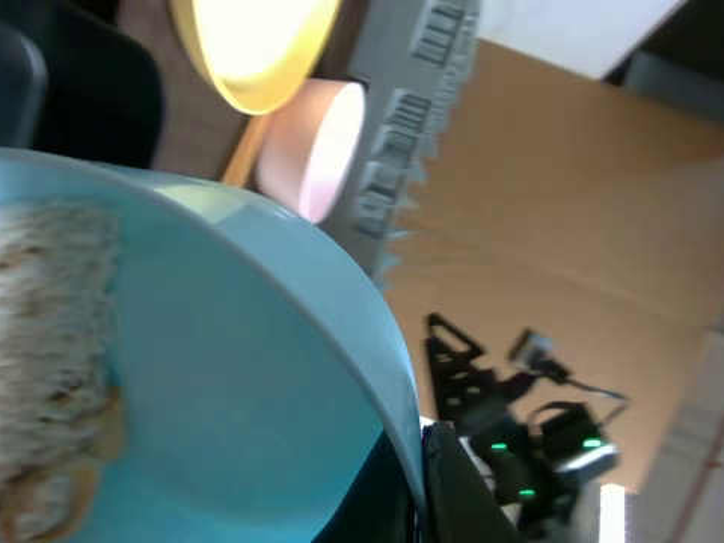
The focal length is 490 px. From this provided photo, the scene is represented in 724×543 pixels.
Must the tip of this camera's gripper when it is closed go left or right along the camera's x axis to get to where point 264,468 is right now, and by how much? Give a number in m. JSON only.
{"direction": "left", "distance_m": 0.036}

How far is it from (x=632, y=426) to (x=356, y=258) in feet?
2.777

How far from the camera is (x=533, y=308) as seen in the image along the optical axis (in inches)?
40.16

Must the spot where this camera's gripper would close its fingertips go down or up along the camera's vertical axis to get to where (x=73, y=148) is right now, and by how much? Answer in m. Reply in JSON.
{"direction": "up", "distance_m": 0.079}

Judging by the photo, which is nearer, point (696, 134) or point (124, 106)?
point (124, 106)

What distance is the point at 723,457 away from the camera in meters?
1.703

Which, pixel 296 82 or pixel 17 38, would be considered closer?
pixel 17 38

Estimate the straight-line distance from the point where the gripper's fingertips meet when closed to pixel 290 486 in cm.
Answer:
6.4

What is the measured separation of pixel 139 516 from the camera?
0.143 metres

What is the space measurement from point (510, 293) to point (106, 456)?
96.2 cm

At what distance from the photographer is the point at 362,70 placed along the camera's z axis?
50.5cm

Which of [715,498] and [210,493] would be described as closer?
[210,493]

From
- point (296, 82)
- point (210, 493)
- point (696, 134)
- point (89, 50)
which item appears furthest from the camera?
point (696, 134)

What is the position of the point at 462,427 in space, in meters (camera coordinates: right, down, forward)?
(0.096, 0.149, 0.458)

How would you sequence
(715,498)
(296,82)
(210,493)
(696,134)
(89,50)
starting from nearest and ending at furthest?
(210,493), (89,50), (296,82), (696,134), (715,498)

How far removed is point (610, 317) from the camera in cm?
99.9

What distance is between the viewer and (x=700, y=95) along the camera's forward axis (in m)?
0.981

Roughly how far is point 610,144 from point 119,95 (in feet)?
3.314

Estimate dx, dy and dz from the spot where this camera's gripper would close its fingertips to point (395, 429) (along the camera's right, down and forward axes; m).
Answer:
(-0.004, -0.011, -0.025)

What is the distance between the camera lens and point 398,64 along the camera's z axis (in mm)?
501

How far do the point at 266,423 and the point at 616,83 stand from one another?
110.5 cm

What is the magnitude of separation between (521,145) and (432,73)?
0.561m

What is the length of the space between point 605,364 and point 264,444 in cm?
104.0

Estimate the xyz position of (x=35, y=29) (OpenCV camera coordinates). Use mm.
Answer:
(-102, -76, 164)

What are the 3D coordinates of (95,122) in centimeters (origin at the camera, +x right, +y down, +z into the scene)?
(-9.7, -5.4, 18.9)

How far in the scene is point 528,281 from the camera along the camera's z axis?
1.016m

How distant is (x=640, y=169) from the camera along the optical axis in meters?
0.964
